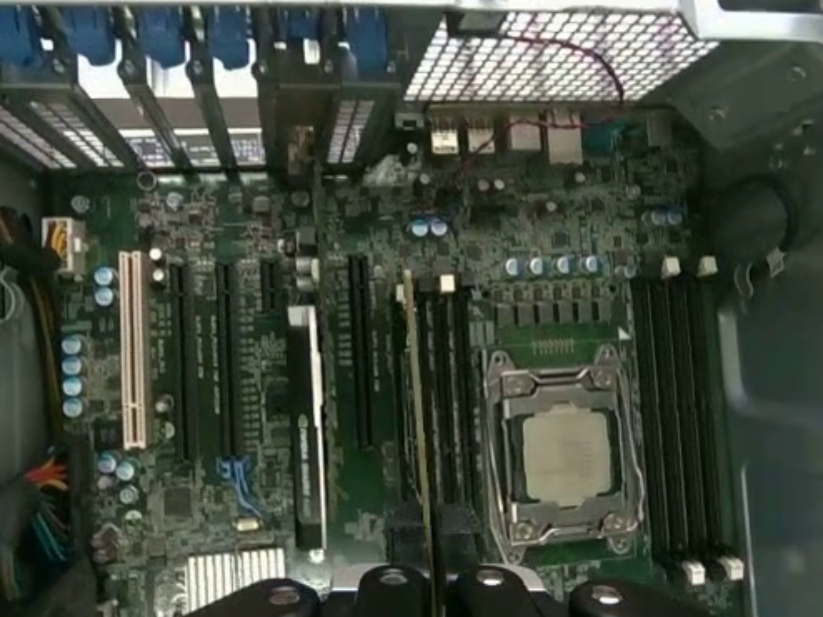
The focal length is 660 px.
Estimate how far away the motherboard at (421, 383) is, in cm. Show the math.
True size ~ 31.5 cm
Edge pixels: (66, 411), (717, 360)
Apparent size = sqrt((717 - 66)**2 + (411 - 360)**2) = 653 px
Depth = focal length * true size / apparent size = 660 * 31.5 / 653 = 31.8 cm
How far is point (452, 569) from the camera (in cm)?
12.8
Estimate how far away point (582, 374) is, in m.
0.323
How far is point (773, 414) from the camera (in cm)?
31.0
